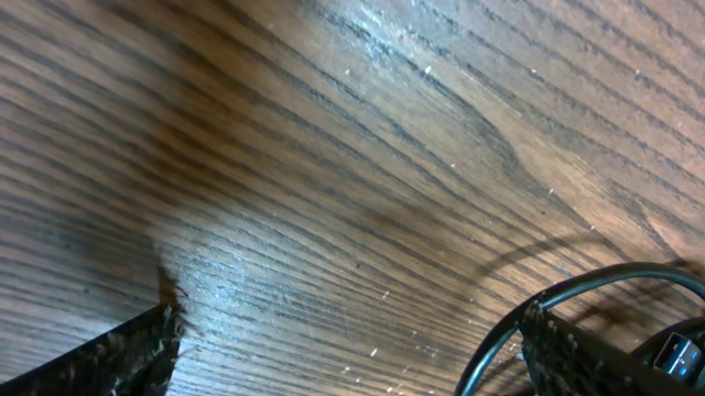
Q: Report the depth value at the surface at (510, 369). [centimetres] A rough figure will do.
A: 13cm
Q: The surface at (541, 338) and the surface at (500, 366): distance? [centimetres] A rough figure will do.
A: 6cm
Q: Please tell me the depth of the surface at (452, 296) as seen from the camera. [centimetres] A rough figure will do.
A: 11cm
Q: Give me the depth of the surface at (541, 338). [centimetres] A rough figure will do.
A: 9cm
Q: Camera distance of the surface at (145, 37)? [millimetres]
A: 70mm
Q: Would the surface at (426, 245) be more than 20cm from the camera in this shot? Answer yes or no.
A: no
